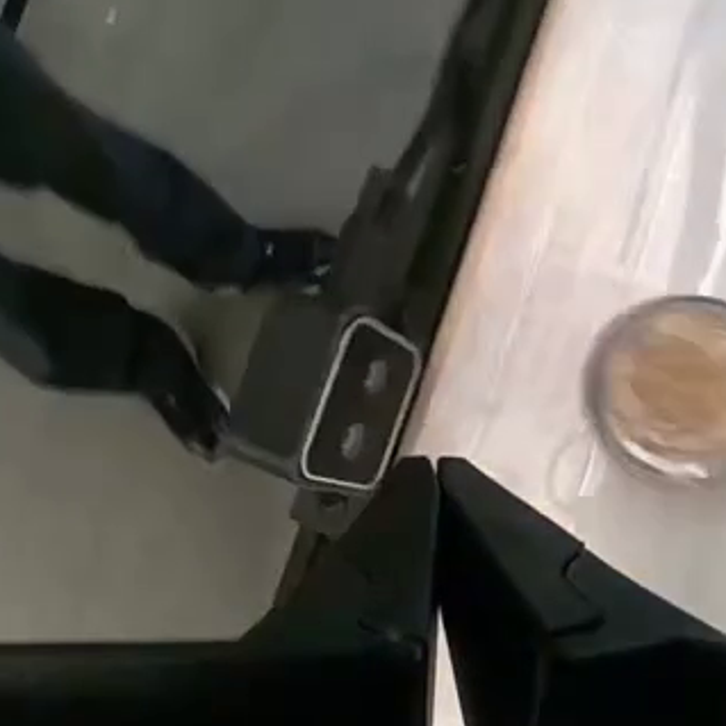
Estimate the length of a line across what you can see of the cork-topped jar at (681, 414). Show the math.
True size ≈ 3.8 cm
Opposite edges: (664, 482), (712, 299)
Size in pixels = √((712 - 664)² + (482 - 299)²) = 189 px
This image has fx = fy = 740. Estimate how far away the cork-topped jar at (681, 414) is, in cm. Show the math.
Depth = focal length × true size / size in pixels = 740 × 3.8 / 189 = 14.9 cm
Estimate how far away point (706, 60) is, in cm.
21.3
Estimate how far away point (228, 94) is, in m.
1.33
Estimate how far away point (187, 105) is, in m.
1.37
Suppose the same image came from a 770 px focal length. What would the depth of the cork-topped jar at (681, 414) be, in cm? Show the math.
Depth = focal length × true size / size in pixels = 770 × 3.8 / 189 = 15.5 cm
